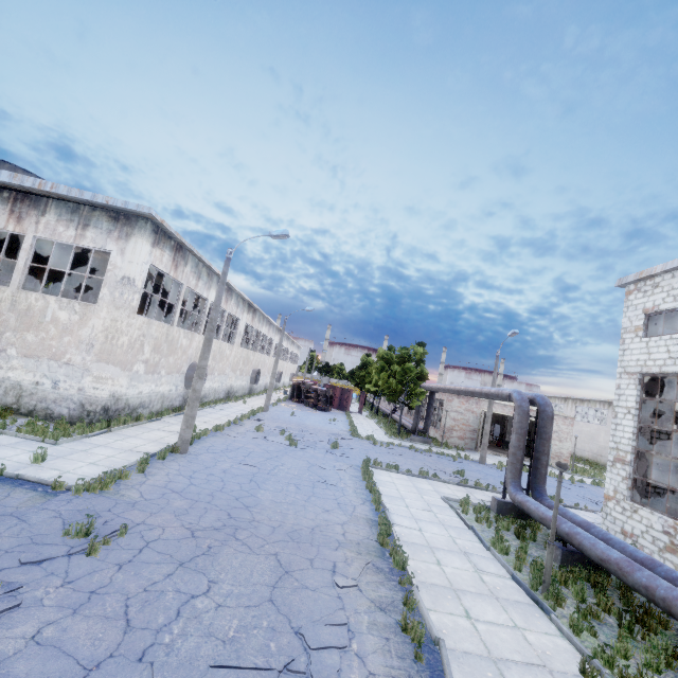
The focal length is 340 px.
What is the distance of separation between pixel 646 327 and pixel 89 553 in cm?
1985

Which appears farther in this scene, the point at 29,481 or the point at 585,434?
the point at 585,434

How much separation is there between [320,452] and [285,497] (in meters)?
7.67

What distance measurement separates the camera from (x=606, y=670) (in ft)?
20.6

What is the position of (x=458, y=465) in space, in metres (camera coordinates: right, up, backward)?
(8.27, -8.79, -23.53)

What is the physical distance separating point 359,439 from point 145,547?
20.2 m

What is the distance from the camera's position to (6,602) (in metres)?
5.16

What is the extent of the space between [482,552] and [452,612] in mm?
3862

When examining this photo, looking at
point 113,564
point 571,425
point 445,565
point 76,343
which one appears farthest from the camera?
point 571,425

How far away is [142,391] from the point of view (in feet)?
59.8

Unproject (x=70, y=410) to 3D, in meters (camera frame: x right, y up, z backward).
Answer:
(-11.80, -3.14, -14.89)

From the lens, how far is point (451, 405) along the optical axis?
3319cm

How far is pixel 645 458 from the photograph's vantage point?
46.2ft

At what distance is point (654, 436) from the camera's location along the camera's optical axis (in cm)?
1457

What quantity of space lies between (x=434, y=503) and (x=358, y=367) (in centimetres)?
6010

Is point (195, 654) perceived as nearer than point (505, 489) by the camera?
Yes

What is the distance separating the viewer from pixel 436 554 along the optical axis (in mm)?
9562

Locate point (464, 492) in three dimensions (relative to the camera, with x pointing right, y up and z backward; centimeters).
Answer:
(625, -762, -1688)

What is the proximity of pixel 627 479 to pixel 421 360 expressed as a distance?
19578 millimetres

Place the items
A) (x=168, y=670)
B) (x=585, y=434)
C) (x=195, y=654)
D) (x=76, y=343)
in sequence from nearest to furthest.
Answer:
(x=168, y=670) → (x=195, y=654) → (x=76, y=343) → (x=585, y=434)

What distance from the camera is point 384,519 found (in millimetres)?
10336

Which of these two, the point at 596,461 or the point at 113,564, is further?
the point at 596,461

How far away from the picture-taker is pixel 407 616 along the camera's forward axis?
6.70 m
